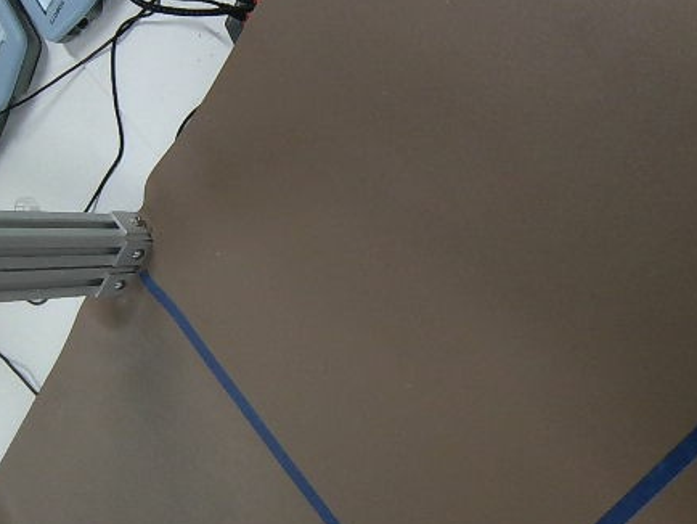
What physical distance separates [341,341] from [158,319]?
7.08 inches

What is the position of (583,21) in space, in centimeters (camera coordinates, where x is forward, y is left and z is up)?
(39.1, -12.8, 13.0)

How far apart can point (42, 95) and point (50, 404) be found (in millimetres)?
378

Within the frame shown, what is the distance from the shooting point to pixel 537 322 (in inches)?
16.28

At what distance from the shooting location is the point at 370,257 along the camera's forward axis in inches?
18.84

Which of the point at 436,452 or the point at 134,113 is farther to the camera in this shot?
the point at 134,113

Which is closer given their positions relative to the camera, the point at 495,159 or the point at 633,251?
the point at 633,251

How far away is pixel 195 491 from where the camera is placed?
581 mm

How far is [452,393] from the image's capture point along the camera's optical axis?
1.466 ft

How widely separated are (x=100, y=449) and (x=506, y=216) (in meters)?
0.418

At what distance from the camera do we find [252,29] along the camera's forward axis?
532 mm

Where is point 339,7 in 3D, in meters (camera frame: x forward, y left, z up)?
(0.486, 0.006, 0.169)

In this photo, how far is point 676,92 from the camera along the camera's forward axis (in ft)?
1.196

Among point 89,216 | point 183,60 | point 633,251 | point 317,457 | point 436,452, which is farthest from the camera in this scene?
point 183,60

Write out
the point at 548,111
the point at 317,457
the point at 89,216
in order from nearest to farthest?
the point at 548,111, the point at 317,457, the point at 89,216

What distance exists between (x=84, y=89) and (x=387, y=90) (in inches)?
18.96

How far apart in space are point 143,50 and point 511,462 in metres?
0.561

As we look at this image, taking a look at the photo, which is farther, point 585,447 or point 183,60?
point 183,60

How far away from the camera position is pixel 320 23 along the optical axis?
1.626 feet

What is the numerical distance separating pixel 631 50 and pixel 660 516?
242 mm

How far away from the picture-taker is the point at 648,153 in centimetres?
37.4

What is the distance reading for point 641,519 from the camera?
0.383m

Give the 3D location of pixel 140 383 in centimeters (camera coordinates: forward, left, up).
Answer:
(61.4, 16.7, -9.7)
